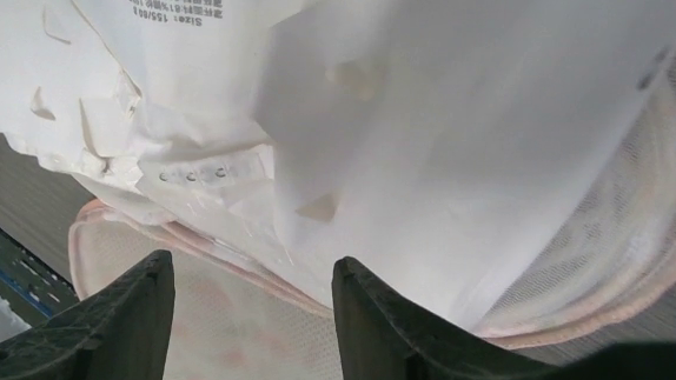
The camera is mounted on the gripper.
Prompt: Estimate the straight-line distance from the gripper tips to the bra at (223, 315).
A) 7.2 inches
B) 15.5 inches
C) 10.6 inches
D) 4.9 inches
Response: A) 7.2 inches

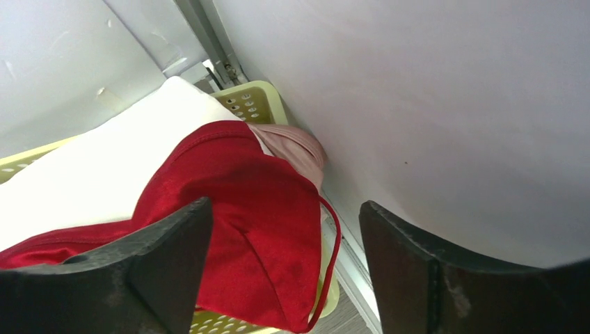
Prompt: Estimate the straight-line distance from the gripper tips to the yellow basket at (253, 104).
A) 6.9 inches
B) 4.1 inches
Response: A) 6.9 inches

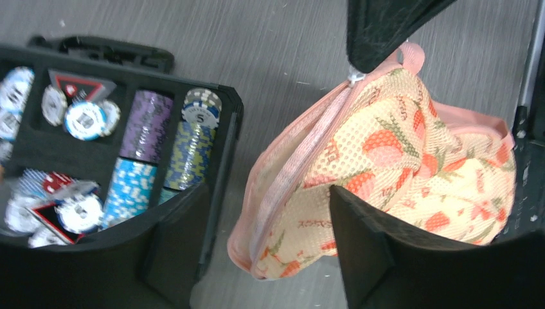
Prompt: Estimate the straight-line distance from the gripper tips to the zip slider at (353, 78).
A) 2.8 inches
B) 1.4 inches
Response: A) 2.8 inches

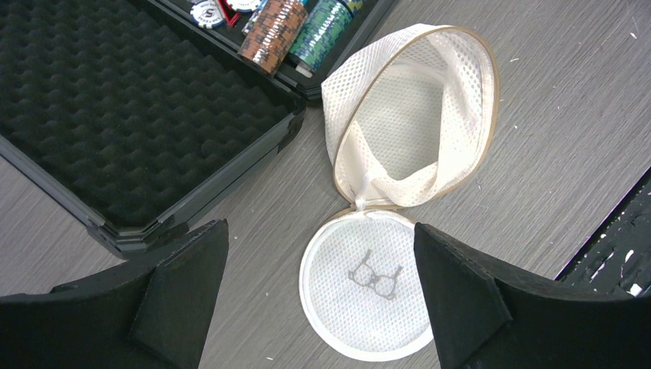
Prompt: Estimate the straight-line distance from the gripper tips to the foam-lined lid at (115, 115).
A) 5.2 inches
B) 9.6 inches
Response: B) 9.6 inches

